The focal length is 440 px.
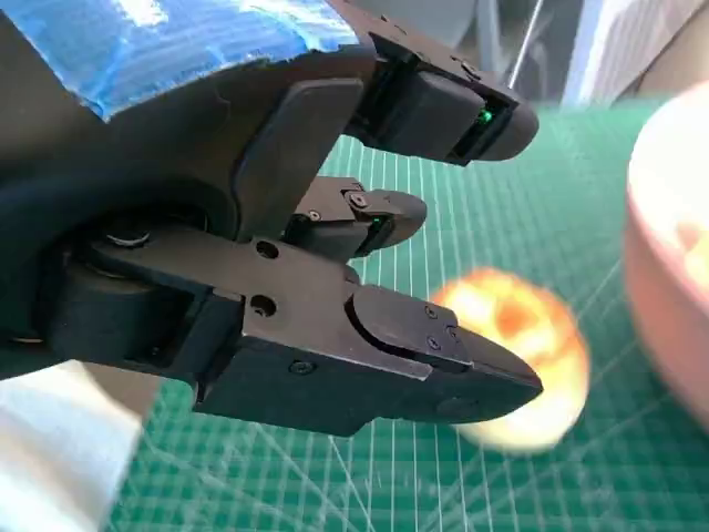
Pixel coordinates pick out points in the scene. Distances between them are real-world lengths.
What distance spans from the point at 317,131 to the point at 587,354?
0.19 m

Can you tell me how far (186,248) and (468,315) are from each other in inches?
5.51

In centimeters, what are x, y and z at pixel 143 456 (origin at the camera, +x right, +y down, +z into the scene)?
(-9.9, 8.9, 20.4)

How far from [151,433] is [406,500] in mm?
126

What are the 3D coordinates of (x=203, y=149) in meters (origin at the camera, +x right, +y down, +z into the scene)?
(-0.021, -0.016, 0.060)

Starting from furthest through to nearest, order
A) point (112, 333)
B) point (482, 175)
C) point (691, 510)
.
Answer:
point (482, 175)
point (691, 510)
point (112, 333)

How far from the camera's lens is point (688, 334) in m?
0.12

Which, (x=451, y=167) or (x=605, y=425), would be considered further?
(x=451, y=167)

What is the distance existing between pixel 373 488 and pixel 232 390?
13.8cm

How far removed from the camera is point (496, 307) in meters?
0.18

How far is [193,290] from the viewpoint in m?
0.06

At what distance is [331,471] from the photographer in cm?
18.7

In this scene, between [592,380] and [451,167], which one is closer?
[592,380]

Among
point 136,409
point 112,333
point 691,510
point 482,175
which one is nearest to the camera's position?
point 112,333

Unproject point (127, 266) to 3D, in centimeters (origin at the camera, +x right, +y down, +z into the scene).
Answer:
(-3.0, 0.0, 5.7)

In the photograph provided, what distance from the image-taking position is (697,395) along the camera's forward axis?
0.440 feet

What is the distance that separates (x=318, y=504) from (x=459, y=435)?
0.07 meters

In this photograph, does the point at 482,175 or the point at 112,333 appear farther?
the point at 482,175

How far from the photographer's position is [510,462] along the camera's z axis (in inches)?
7.10

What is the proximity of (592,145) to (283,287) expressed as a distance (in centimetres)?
32.5

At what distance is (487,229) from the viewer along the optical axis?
0.901 feet

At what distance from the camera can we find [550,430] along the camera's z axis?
0.541 feet

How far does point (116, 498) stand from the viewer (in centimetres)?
19.2
